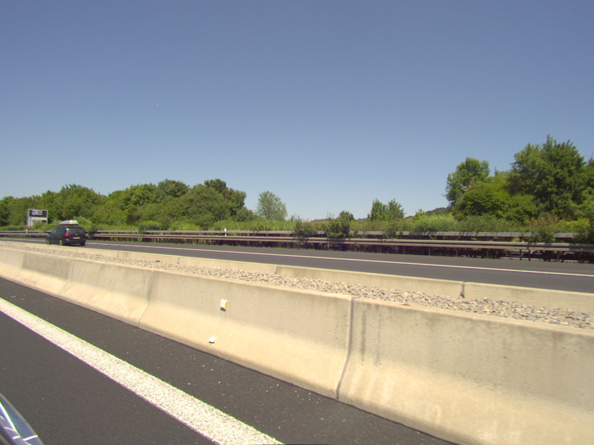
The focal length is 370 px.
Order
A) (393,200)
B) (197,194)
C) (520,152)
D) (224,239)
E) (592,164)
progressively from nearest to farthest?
(224,239)
(592,164)
(520,152)
(393,200)
(197,194)

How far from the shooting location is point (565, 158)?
117 feet

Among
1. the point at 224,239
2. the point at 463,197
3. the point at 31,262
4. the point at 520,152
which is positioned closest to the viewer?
the point at 31,262

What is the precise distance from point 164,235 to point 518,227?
29.2 m

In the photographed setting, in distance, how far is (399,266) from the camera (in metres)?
14.0

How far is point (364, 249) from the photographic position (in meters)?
21.8

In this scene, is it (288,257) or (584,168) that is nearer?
(288,257)

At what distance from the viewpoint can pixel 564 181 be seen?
35062 millimetres

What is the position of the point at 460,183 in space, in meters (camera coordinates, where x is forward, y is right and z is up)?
(48.75, 21.43, 5.01)

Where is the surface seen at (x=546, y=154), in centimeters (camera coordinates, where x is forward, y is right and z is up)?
(3883, 2604, 690)

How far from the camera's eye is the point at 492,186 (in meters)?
39.9

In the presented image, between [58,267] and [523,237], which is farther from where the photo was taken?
[523,237]

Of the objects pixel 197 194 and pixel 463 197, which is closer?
pixel 463 197

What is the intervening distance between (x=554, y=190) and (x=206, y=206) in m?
59.2

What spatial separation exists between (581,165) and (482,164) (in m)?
13.3

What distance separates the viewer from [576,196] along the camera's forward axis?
1388 inches

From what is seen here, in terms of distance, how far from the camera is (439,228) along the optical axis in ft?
60.2

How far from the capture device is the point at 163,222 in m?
74.0

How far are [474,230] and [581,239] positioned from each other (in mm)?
4016

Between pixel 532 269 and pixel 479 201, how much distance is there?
28.8 m

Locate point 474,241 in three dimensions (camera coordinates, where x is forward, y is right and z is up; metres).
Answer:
(17.29, 8.23, -0.85)

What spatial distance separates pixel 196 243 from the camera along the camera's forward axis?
3160cm

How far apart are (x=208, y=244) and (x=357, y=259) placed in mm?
17130
